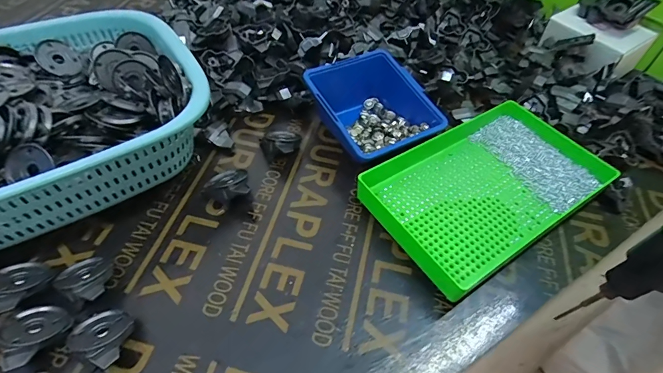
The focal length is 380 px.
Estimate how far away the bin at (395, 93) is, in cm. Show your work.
Edges: (323, 123), (416, 81)
Physical span ≈ 12.4 cm
Apparent span = √((416 − 323)² + (123 − 81)²) = 102 px
Distance from the camera = focal length × physical span ÷ apparent span = 380 × 12.4 ÷ 102 = 46.2 cm
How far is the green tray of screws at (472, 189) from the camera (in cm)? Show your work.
Edges: (399, 245), (554, 127)
Physical span ≈ 21.0 cm
Apparent span = √((554 − 399)² + (245 − 127)²) = 195 px
Distance from the camera = focal length × physical span ÷ apparent span = 380 × 21.0 ÷ 195 = 40.9 cm
